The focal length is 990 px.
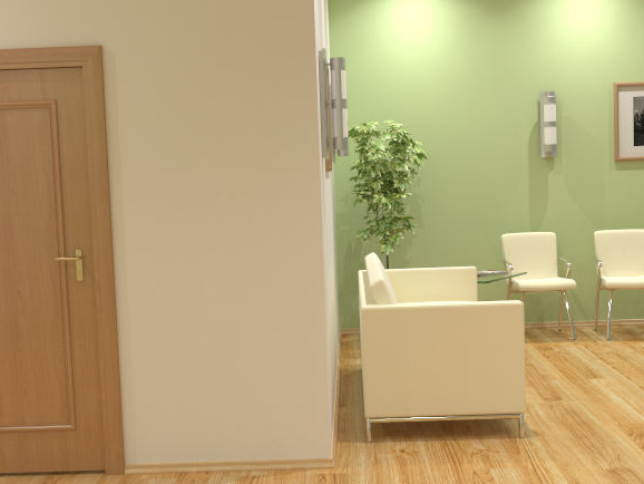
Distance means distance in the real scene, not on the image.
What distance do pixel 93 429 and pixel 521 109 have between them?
17.4 feet

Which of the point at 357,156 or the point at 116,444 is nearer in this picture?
the point at 116,444

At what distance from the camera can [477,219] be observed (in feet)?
29.2

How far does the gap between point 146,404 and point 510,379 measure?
1.93 m

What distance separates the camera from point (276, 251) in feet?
16.0

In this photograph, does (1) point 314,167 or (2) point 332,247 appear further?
(2) point 332,247

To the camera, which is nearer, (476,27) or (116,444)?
(116,444)

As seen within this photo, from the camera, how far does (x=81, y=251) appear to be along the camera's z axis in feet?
16.1

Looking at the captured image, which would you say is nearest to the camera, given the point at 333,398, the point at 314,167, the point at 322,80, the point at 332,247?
the point at 314,167

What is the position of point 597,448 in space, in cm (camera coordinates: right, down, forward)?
(143, 107, 507)

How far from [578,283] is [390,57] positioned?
2.65 metres

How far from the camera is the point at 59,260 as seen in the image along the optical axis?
4901 mm

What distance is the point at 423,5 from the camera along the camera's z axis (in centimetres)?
879

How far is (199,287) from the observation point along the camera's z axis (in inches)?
192

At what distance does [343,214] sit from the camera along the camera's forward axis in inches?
352

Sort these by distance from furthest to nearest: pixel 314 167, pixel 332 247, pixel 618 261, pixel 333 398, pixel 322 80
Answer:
pixel 618 261 → pixel 332 247 → pixel 333 398 → pixel 322 80 → pixel 314 167

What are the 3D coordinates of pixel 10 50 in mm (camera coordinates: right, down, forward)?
(-1504, -923, 4812)

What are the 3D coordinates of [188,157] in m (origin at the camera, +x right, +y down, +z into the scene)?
(-0.65, -0.41, 4.84)

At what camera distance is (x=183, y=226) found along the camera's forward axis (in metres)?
4.87

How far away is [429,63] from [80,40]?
4.58 meters

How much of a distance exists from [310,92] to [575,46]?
4.71 m

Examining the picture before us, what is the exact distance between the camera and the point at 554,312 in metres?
8.95

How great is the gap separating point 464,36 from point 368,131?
4.97 feet
